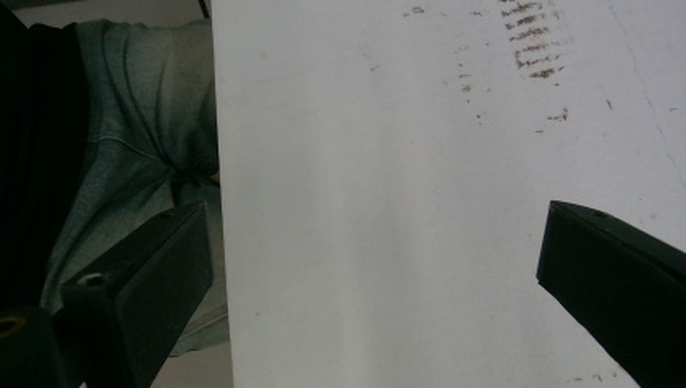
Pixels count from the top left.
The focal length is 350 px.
camera range to the spot at <400, 256> = 23 cm
the spot at <452, 183> distance from viewpoint = 24 cm
range to the spot at <267, 54> = 27 cm
the spot at <474, 298> depth value = 22 cm
the spot at <33, 165> observed depth = 32 cm
Euclidean distance the spot at <444, 343> to the spot at <33, 165> = 38 cm
the spot at <444, 343> z distance from camera = 22 cm
